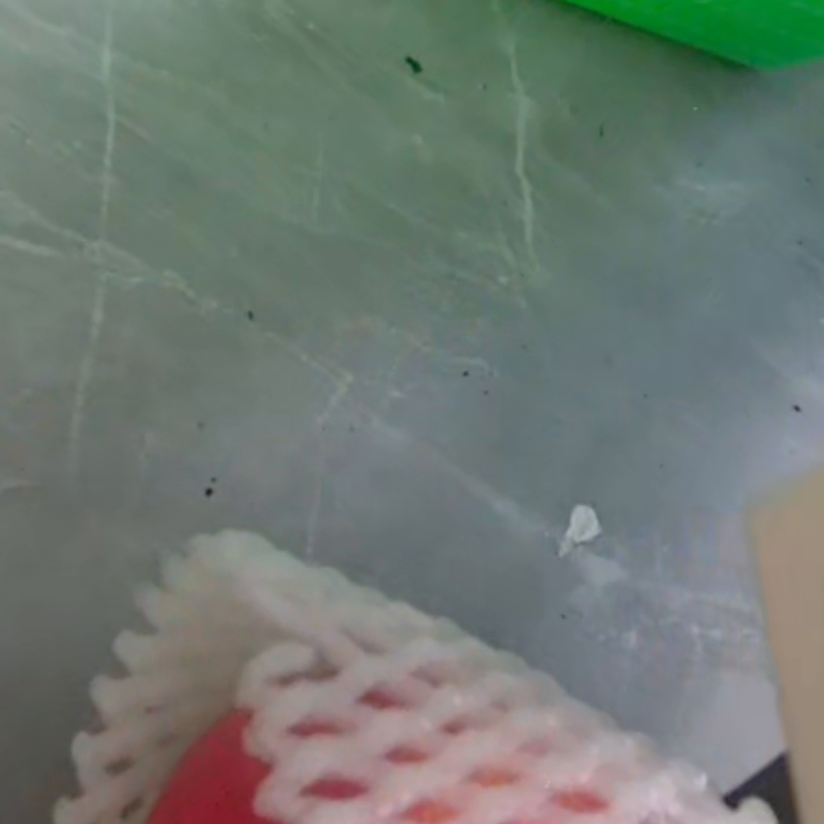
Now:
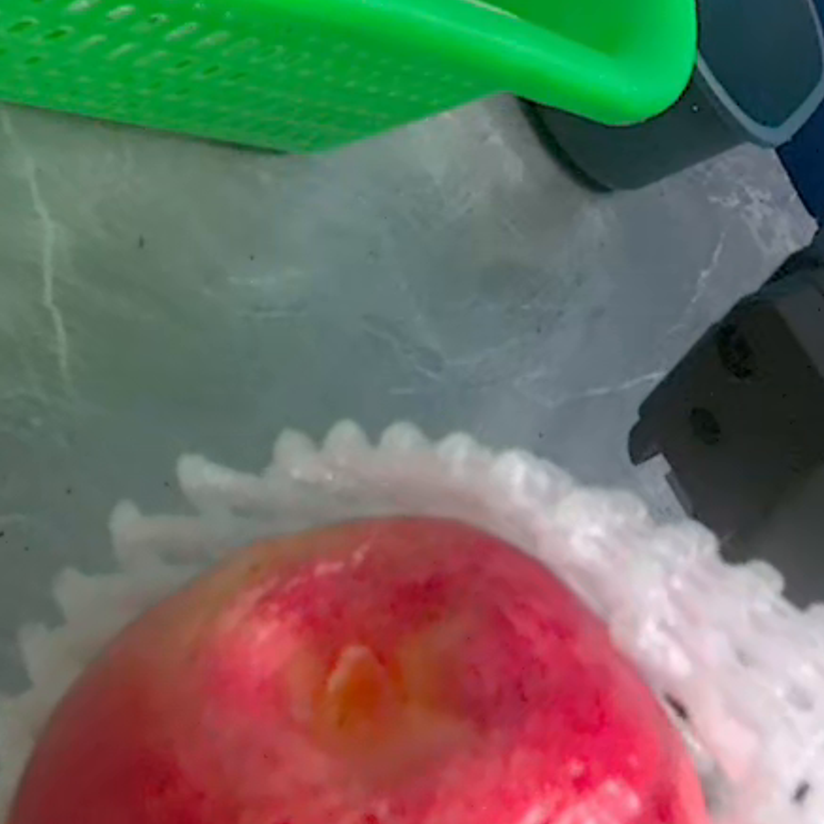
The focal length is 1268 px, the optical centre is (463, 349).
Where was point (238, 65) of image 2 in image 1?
out of view
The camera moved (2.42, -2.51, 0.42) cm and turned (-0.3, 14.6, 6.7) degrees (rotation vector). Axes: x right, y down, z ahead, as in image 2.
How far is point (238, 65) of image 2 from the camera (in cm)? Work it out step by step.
Same point in image 1: out of view, so can't triangulate
Depth ~ 24.9 cm
